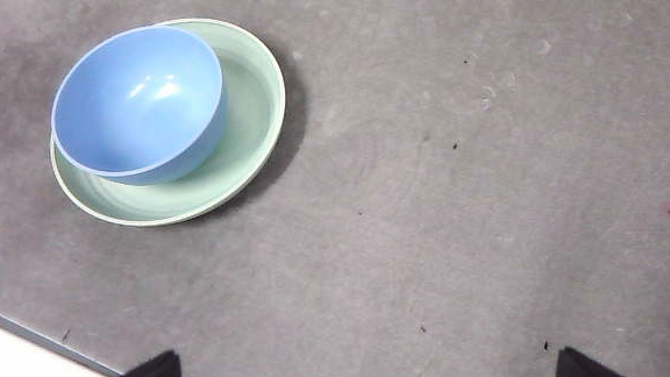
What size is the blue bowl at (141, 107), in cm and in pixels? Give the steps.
Physical size ≈ 13.5 cm
Edges: (54, 105), (226, 105)
Size in the image = 226 − 54 = 172 px
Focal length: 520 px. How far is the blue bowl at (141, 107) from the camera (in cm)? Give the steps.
Depth = focal length × physical size ÷ size in the image = 520 × 13.5 ÷ 172 = 40.8 cm
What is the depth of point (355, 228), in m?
0.40
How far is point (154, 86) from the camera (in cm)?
45.1
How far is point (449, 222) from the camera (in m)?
0.39
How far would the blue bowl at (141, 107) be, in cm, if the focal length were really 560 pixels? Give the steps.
Depth = focal length × physical size ÷ size in the image = 560 × 13.5 ÷ 172 = 44.0 cm
